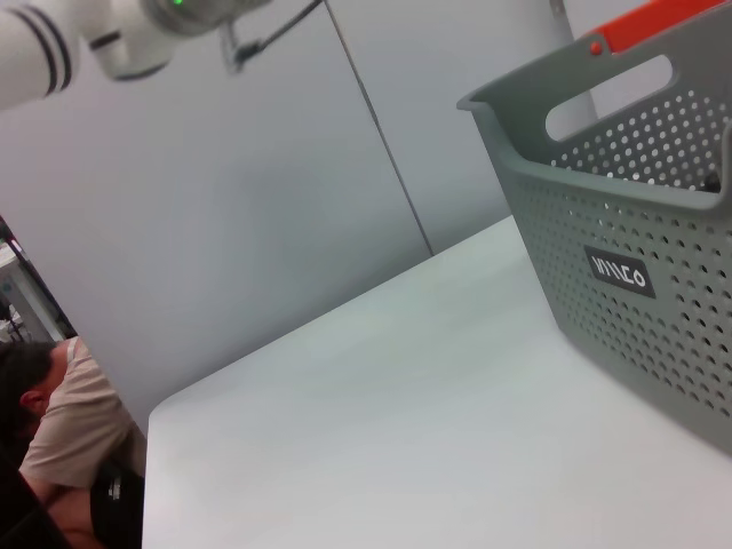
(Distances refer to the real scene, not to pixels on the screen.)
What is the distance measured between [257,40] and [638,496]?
1.892 ft

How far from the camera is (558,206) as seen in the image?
0.400 meters

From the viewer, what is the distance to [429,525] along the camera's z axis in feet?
1.369

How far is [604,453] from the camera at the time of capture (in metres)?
0.412

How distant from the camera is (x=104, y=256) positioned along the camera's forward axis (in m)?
0.740

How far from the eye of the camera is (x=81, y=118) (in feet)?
2.300

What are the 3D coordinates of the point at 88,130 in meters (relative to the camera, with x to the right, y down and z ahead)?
(-0.287, -0.147, 0.706)

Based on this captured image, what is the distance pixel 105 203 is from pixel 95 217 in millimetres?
19

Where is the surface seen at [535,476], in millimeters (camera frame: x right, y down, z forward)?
(98, 120, 417)

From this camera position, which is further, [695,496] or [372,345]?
[372,345]

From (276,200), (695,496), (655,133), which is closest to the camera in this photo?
(695,496)

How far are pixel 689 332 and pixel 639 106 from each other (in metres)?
0.267

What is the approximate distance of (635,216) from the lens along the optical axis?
12.85 inches

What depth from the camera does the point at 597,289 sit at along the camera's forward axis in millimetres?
411

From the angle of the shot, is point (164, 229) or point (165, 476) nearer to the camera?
point (165, 476)

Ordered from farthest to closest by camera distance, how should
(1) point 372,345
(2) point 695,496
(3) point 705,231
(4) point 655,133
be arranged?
(1) point 372,345
(4) point 655,133
(2) point 695,496
(3) point 705,231

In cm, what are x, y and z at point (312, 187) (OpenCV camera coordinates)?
(-6.9, -10.2, 78.9)

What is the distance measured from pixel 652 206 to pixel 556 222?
11.2 cm

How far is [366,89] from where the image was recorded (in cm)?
78.1

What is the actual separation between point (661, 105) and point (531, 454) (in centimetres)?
29.8

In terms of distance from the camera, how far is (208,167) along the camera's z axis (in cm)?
74.9

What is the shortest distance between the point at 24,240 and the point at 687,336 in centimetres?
63.6

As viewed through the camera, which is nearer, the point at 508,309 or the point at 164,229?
the point at 508,309
